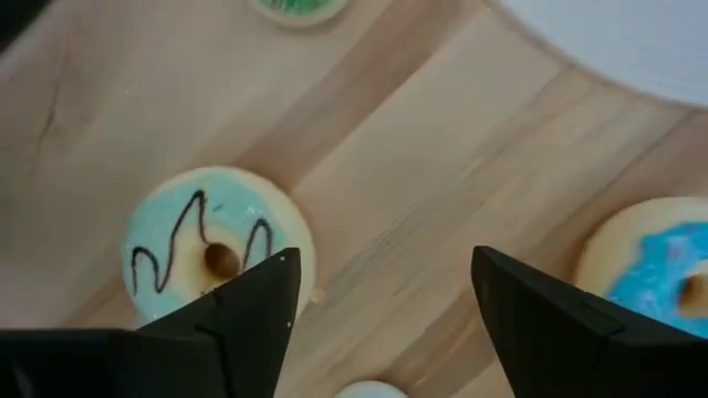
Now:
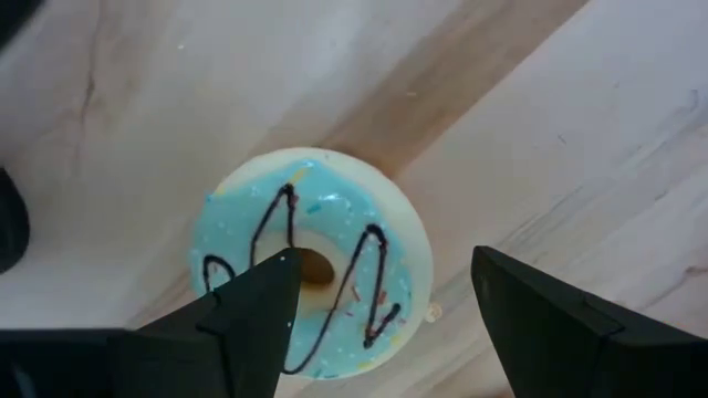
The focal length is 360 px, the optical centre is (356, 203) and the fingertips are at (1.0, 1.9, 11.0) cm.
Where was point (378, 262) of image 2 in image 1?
[266, 248]
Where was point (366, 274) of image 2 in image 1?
[257, 257]
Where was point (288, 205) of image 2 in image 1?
[199, 205]
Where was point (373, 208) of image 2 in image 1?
[263, 207]
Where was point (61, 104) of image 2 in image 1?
[24, 130]
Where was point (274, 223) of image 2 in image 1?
[189, 220]
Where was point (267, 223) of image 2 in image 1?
[183, 220]
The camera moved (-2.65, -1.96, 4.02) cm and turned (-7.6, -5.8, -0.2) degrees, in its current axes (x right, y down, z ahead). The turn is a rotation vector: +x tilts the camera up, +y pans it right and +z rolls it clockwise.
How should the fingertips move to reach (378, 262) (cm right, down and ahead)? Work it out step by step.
In image 1: (266, 248)
Lens distortion: small
With the camera's turn undone = (266, 248) rotated by (7.6, 5.8, 0.2) degrees = (304, 199)
Shift in x = 304 - 378 = -74 px
Pixels from centre = 304 - 356 = -52 px
Depth = (focal length * move right - pixels from centre * move ahead) / shift = (360 * (-2.65) - (-52) * 4.02) / (-74) = (-954 - (-209.04)) / (-74) = -744.96 / (-74) = 10.1 cm
Right of the camera = (x - centre x) * depth / focal length = (378 - 356) * 10.1 / 360 = 0.6 cm
Down from the camera = (y - centre y) * depth / focal length = (262 - 203) * 10.1 / 360 = 1.7 cm
Offset = (right, down, depth) - fingertips = (0.6, 1.7, 10.1) - (1.0, 1.9, 11.0) = (-0.4, -0.2, -0.9) cm
Is that point where the fingertips would close? yes
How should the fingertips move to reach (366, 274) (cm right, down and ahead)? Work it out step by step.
In image 1: (257, 257)
Lens distortion: small
With the camera's turn undone = (257, 257) rotated by (7.6, 5.8, 0.2) degrees = (296, 208)
Shift in x = 296 - 366 = -70 px
Pixels from centre = 296 - 356 = -60 px
Depth = (focal length * move right - pixels from centre * move ahead) / shift = (360 * (-2.65) - (-60) * 4.02) / (-70) = (-954 - (-241.2)) / (-70) = -712.8 / (-70) = 10.2 cm
Right of the camera = (x - centre x) * depth / focal length = (366 - 356) * 10.2 / 360 = 0.3 cm
Down from the camera = (y - centre y) * depth / focal length = (274 - 203) * 10.2 / 360 = 2.0 cm
Offset = (right, down, depth) - fingertips = (0.3, 2.0, 10.2) - (1.0, 1.9, 11.0) = (-0.7, 0.1, -0.8) cm
Is that point where the fingertips would close? yes
